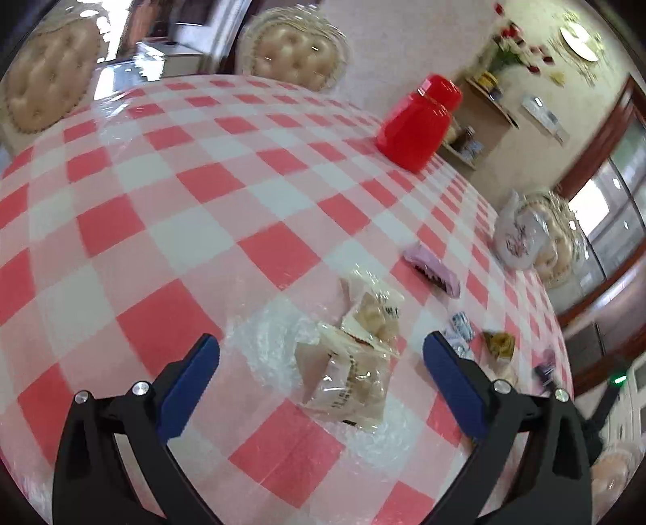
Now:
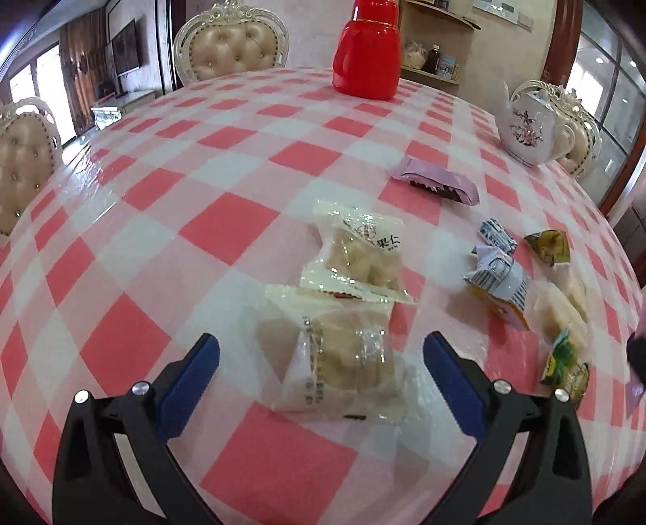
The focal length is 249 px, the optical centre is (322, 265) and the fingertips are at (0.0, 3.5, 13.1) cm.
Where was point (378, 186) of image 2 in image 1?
[392, 261]
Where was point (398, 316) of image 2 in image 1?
[392, 363]
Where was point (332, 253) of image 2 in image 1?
[360, 309]
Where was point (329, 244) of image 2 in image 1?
[359, 302]
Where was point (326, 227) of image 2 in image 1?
[358, 288]
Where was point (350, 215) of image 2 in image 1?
[374, 284]
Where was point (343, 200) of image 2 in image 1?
[366, 266]
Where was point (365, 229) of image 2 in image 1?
[380, 296]
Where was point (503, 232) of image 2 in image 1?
[468, 324]
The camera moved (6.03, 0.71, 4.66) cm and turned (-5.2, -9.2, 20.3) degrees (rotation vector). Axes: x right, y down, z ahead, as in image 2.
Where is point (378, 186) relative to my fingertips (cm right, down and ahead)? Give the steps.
Same point in image 1: (392, 261)
Lens distortion: small
Corrected for the turn = (392, 261) rotated by (5.2, 9.2, -20.3) degrees = (427, 205)
Shift in x = 427 - 378 = 49 px
Pixels from centre = 427 - 322 = 105 px
Depth = (focal length * move right - pixels from centre * move ahead) / shift = (249 * 6.03 - 105 * 4.66) / 49 = (1501.47 - 489.3) / 49 = 1012.17 / 49 = 20.7 cm
Right of the camera ≈ 4.9 cm
Down from the camera ≈ -6.9 cm
Offset = (right, down, depth) - fingertips = (4.9, -6.9, 20.7) - (0.0, 3.5, 13.1) = (4.9, -10.4, 7.6) cm
Is that point where the fingertips would close? no
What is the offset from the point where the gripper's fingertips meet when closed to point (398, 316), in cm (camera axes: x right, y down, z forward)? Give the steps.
Same point in image 1: (392, 363)
Lens distortion: too large to triangulate
Estimated depth ≈ 13.6 cm
Right of the camera ≈ 4.4 cm
Down from the camera ≈ 2.9 cm
Offset = (right, down, depth) - fingertips = (4.4, 2.9, 13.6) - (0.0, 3.5, 13.1) = (4.4, -0.6, 0.5) cm
Is that point where the fingertips would close? maybe
